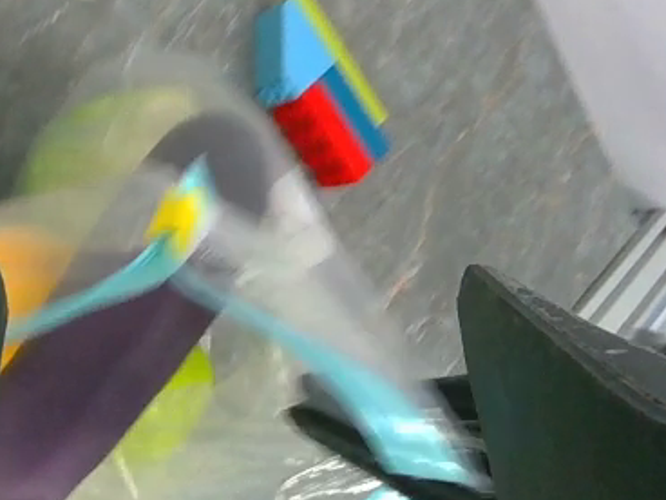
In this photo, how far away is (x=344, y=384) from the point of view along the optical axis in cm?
18.5

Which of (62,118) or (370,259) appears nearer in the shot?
(62,118)

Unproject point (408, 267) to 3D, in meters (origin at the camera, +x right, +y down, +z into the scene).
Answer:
(0.048, 0.010, 0.536)

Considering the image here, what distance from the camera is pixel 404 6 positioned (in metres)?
0.546

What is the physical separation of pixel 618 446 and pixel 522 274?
1.720 ft

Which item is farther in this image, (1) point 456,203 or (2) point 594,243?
(2) point 594,243

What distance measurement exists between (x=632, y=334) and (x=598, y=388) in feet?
2.059

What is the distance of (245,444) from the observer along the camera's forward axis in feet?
1.459

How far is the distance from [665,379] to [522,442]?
31 millimetres

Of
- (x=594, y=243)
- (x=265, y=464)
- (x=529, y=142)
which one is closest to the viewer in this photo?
(x=265, y=464)

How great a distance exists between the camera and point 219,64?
452 millimetres

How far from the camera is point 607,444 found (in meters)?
0.096

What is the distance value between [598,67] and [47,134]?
47.6cm

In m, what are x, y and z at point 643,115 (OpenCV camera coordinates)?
(0.257, -0.115, 0.681)

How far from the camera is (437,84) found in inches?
22.14

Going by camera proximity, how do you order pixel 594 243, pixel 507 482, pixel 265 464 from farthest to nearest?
pixel 594 243 → pixel 265 464 → pixel 507 482

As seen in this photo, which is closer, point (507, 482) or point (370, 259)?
point (507, 482)

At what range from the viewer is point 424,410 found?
18.7 centimetres

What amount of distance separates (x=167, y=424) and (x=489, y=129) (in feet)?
1.070

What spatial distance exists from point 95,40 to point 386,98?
20.8 centimetres

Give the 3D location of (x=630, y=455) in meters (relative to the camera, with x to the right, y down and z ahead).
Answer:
(0.032, 0.022, 0.091)

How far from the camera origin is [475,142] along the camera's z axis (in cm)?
58.3

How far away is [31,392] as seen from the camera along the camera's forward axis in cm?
20.8
